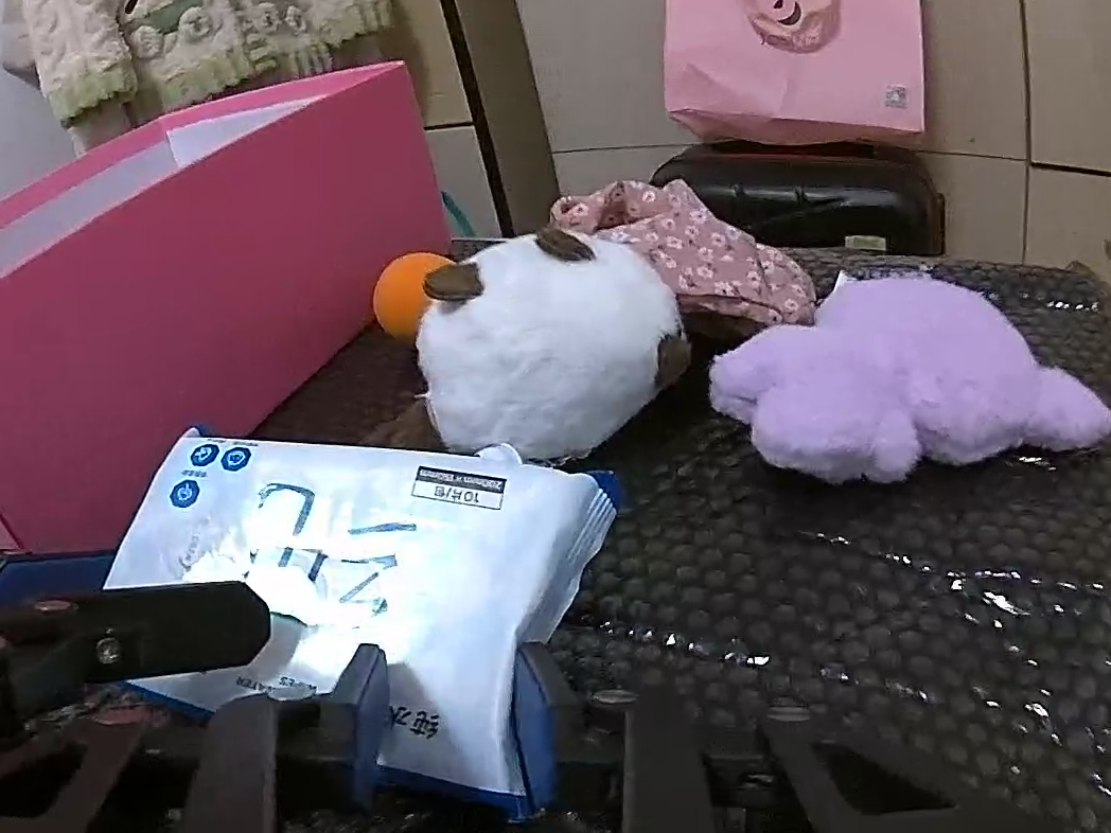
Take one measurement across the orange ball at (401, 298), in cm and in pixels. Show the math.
Physical span ≈ 3.6 cm
Endpoints: (386, 331), (423, 252)
Span in the image = √((423 − 386)² + (331 − 252)²) = 87 px
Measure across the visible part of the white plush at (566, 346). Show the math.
Physical span ≈ 7.4 cm
Endpoints: (418, 350), (659, 345)
Span in the image = √((659 − 418)² + (350 − 345)²) = 241 px
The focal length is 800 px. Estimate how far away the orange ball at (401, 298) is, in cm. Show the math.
Distance from the camera = focal length × physical span ÷ span in the image = 800 × 3.6 ÷ 87 = 33.1 cm
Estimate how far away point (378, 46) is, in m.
1.22
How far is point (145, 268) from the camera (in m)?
0.26
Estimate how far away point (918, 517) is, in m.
0.18
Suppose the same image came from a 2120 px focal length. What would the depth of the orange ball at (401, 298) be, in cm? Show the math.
Distance from the camera = focal length × physical span ÷ span in the image = 2120 × 3.6 ÷ 87 = 87.7 cm
